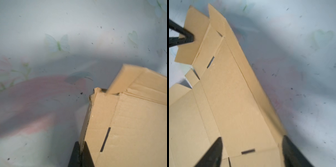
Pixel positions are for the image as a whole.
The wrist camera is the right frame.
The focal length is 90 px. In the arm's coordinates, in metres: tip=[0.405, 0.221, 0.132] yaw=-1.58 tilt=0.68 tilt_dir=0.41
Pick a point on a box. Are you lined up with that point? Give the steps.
Box: pixel (223, 94)
Where the gripper would land if lowered straight down: (264, 123)
Error right in the image ≈ -0.094 m
Error up in the image ≈ 0.052 m
Image right, in the arm's axes = (cos(yaw), sin(yaw)) = (cos(-1.58), sin(-1.58)) = (-0.009, -1.000)
Image up, in the arm's axes = (-sin(yaw), cos(yaw)) = (1.000, -0.009)
Move = error right × image right + error up × image up = -0.094 × (-0.009, -1.000) + 0.052 × (1.000, -0.009) = (0.053, 0.094) m
New position = tip + move = (0.405, 0.221) + (0.053, 0.094) = (0.458, 0.315) m
Distance to move = √(0.053² + 0.094²) = 0.108 m
Lined up (within 0.02 m)? 0.108 ≥ 0.02, so no
